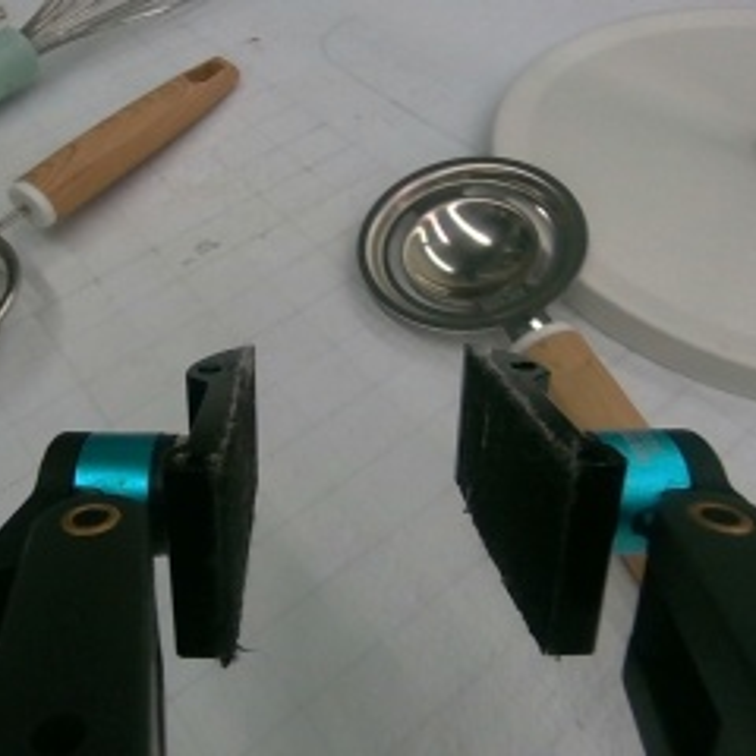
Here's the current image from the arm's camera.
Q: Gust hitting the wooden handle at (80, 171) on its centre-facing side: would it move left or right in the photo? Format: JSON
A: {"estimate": "left"}
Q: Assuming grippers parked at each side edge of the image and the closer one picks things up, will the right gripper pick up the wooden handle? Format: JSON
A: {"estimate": "no"}
